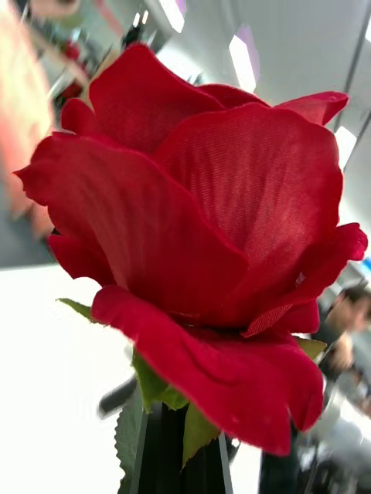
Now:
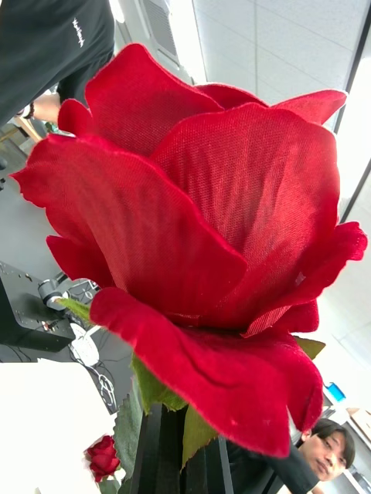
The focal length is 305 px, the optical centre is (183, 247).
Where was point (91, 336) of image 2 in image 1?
hidden
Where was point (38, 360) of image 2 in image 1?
hidden
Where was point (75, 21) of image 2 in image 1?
out of view
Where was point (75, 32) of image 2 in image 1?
out of view
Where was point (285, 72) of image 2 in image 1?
out of view
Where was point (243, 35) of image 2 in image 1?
out of view
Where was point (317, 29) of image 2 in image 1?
out of view
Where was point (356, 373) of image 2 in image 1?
out of view
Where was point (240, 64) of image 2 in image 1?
out of view
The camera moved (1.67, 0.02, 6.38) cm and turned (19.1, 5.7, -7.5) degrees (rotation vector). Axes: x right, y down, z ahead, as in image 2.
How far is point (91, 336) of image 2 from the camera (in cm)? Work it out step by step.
Match in image 1: hidden, so can't triangulate
Depth ≈ 317.5 cm
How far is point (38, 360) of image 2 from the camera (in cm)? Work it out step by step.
Match in image 1: hidden, so can't triangulate
Depth ≈ 215.4 cm
